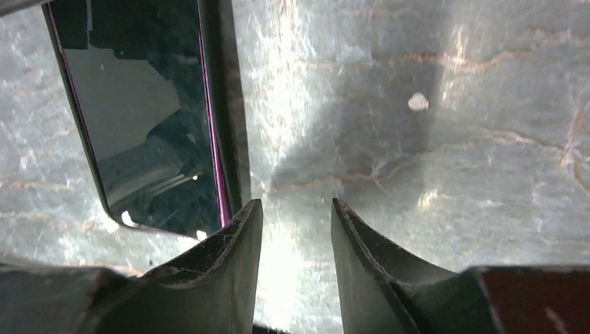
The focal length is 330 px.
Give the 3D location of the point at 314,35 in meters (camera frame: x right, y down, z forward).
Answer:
(0.007, -0.049, 0.125)

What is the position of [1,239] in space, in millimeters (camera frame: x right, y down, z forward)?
(-217, 54, 247)

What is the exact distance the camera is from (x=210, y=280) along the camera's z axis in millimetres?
65

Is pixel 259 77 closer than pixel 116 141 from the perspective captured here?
Yes

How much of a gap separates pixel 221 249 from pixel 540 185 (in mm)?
120

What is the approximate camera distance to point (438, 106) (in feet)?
0.403

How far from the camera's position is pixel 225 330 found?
7.2 cm

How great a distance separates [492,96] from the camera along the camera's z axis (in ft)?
0.381

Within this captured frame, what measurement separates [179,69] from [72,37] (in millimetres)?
52

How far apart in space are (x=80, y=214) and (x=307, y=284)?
148 millimetres

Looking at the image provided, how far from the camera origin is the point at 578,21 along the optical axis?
0.101 meters

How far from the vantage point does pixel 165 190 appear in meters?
0.171

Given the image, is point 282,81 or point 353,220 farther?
point 282,81

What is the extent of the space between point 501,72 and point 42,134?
8.91 inches

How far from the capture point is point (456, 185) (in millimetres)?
134

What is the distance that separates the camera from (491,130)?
0.397ft

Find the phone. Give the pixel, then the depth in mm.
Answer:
(145, 114), 154 mm

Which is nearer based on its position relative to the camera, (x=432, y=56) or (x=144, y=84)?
(x=432, y=56)
